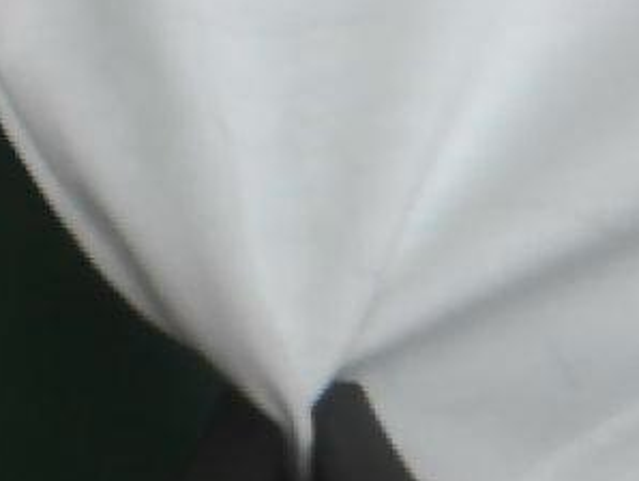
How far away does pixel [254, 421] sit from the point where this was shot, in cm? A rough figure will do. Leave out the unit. 11
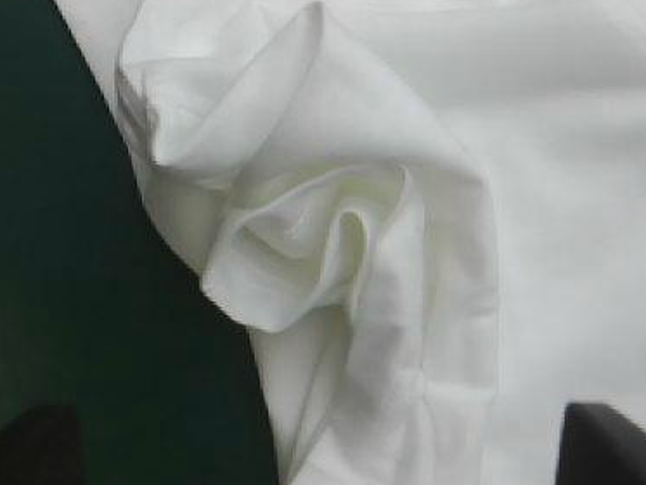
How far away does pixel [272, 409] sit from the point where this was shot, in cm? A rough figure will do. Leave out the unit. 25
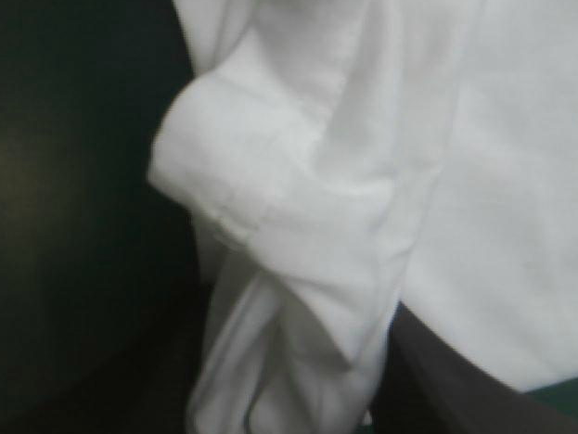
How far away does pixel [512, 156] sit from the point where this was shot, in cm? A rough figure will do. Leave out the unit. 12
